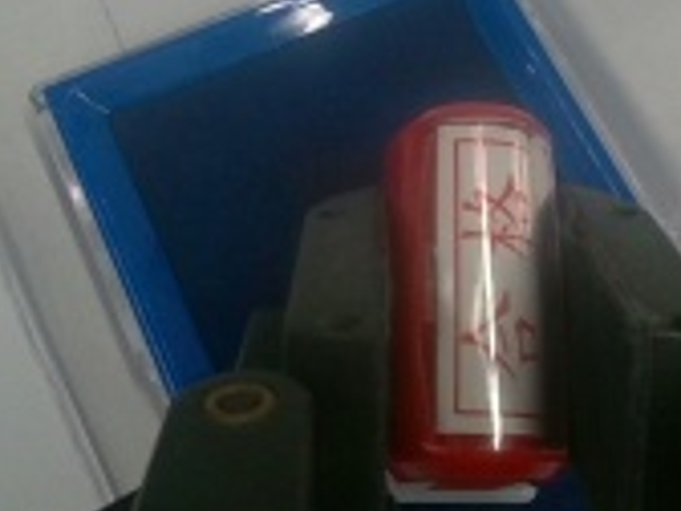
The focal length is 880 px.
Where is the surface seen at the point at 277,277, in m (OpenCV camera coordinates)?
(-0.010, 0.003, 0.143)

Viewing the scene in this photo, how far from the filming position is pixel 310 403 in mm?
71

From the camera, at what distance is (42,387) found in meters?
0.150

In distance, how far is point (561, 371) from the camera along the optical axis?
8.8 cm

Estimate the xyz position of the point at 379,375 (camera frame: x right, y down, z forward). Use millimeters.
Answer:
(3, 10, 76)

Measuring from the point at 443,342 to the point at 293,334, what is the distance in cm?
1.9

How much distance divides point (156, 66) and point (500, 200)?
0.267 ft

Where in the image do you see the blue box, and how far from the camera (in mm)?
[143,164], 148 mm

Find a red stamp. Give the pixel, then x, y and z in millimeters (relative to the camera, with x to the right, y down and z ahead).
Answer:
(468, 294), at (13, 4, 89)

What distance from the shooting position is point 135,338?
0.153 meters

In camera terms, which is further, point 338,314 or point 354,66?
point 354,66

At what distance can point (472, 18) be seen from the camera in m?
0.157

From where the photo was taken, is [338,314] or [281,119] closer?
[338,314]

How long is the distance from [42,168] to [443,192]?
96mm

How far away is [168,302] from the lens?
0.141 m

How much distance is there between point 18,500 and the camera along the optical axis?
0.145m

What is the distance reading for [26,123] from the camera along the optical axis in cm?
16.6

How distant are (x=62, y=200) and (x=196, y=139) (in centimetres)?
3.0
